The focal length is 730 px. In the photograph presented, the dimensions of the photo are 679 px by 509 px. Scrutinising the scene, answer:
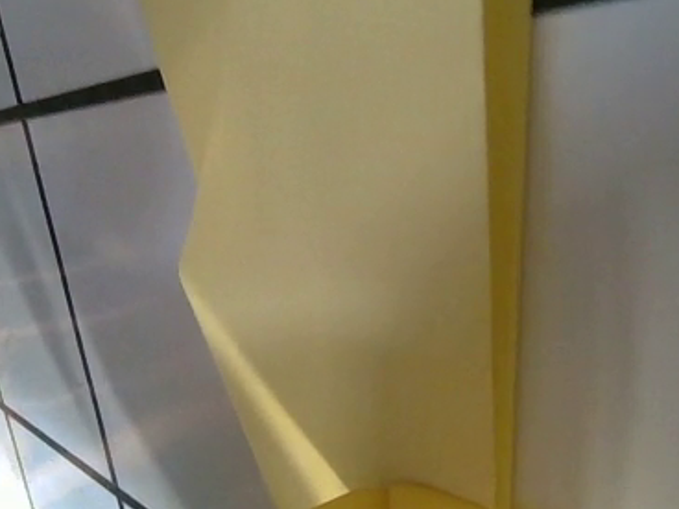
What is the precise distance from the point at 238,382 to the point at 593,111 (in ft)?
0.235

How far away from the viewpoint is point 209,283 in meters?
0.114

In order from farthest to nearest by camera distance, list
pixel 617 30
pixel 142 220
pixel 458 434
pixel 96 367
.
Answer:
1. pixel 96 367
2. pixel 142 220
3. pixel 458 434
4. pixel 617 30

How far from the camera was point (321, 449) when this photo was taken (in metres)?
0.100

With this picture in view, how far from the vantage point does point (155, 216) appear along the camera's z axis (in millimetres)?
134

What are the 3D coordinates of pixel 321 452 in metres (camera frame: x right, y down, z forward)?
(-0.002, 0.027, 0.100)

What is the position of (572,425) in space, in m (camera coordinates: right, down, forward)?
(0.024, 0.018, 0.074)

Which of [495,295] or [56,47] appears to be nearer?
[495,295]

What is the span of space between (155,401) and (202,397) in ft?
0.073

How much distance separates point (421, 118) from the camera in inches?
2.85

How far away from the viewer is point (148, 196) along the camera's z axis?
0.441 ft

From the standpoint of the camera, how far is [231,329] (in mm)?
112

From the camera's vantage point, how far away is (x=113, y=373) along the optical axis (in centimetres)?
17.3

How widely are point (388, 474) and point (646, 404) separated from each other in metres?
0.036

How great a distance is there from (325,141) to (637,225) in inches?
1.42

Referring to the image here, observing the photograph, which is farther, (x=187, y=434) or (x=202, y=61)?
(x=187, y=434)

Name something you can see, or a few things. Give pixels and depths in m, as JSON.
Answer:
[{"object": "paper", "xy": [353, 177], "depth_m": 0.082}]

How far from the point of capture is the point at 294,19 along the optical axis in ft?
0.270
